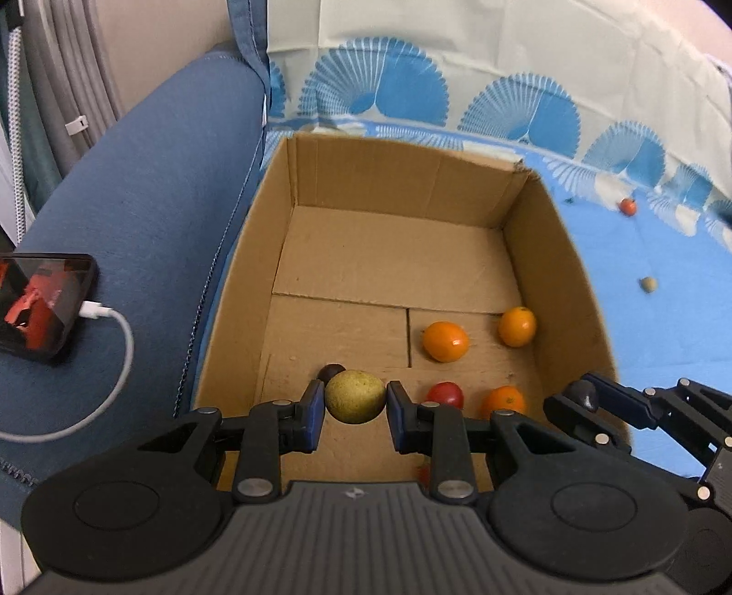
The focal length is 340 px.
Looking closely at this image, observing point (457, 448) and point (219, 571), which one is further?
point (457, 448)

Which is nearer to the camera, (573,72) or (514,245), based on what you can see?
(514,245)

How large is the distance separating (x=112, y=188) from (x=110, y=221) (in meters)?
0.045

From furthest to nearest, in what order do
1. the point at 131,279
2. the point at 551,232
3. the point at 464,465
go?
1. the point at 551,232
2. the point at 131,279
3. the point at 464,465

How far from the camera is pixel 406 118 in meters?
0.533

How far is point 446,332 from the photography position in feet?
0.945

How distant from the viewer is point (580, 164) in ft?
1.836

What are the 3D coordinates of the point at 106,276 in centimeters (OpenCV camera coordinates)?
(-17.3, -2.1, 18.7)

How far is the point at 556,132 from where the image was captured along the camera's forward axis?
0.528m

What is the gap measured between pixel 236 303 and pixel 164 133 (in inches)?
9.09

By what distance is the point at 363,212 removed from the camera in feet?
1.305

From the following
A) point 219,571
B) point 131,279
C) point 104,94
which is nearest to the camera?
point 219,571

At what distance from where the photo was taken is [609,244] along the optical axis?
1.476 feet

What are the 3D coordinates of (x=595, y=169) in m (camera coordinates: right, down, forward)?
(0.518, -0.301, 0.565)

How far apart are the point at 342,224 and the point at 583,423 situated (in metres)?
0.318

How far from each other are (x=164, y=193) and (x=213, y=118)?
0.501 feet

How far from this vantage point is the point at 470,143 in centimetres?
53.6

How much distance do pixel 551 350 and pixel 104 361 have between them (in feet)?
1.162

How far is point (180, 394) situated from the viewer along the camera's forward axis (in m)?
0.245

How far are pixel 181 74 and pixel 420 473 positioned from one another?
609mm

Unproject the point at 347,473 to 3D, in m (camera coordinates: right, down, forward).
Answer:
(-0.008, 0.129, 0.242)

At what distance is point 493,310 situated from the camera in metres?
0.337

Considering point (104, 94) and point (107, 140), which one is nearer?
point (107, 140)
